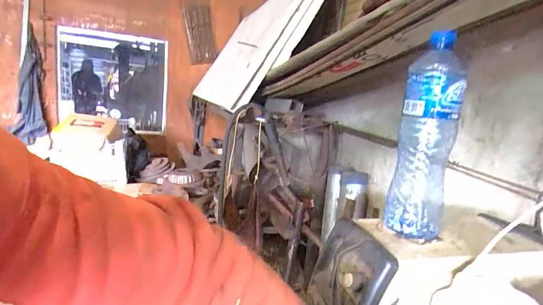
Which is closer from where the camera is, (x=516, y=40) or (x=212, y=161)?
(x=516, y=40)

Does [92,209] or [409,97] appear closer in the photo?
[92,209]

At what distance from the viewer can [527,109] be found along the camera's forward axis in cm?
59.1

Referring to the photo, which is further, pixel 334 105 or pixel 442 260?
pixel 334 105

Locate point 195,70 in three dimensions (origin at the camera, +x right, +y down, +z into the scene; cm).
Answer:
(-44.2, -47.6, 191.5)

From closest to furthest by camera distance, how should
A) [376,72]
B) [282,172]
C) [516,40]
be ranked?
[516,40] < [376,72] < [282,172]

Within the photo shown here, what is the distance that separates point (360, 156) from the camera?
3.789ft

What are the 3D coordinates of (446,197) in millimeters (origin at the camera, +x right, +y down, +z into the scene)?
(381, 98, 717)

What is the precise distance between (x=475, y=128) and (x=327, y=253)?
0.436m

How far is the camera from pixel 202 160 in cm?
178.6

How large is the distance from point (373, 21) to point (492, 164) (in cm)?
38.2

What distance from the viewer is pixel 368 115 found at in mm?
1054

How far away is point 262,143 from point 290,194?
0.420 meters

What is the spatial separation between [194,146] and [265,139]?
3.047 feet

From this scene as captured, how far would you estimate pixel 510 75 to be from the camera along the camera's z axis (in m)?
0.589

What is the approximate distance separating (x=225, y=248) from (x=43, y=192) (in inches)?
5.34

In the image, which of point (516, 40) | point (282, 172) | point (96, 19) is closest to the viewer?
point (516, 40)

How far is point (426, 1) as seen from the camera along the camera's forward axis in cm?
44.7

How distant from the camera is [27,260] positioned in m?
0.167

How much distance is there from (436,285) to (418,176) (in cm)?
14.8

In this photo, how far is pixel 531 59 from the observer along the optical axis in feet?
1.811

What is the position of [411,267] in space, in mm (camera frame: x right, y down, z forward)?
(170, 140, 400)

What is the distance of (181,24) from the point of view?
168.6 centimetres
